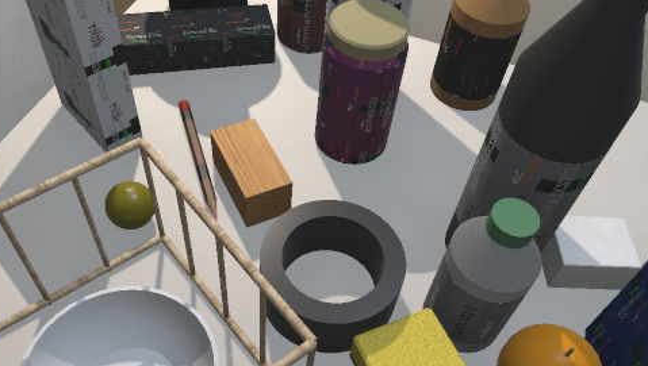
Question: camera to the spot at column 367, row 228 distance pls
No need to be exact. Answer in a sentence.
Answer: It's 0.47 m away.

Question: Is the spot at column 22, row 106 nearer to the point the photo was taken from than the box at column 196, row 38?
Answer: nope

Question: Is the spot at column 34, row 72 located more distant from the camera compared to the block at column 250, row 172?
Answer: yep

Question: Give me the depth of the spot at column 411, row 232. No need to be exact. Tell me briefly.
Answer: Approximately 0.53 m.

